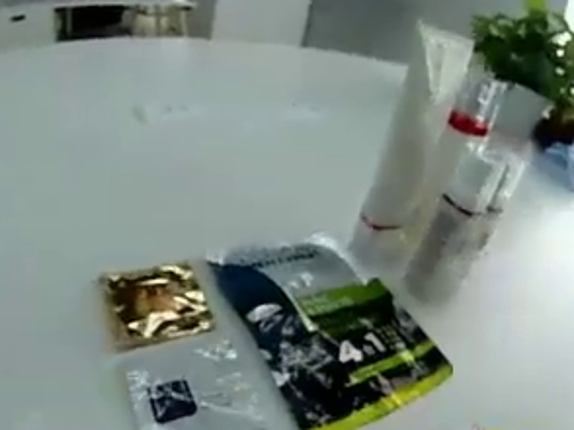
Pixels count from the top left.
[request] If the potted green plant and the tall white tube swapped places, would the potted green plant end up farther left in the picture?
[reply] Yes.
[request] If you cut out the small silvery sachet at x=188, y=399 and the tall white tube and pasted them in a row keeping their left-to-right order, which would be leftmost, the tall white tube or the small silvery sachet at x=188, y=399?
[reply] The small silvery sachet.
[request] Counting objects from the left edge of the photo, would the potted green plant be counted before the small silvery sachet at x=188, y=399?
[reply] No.
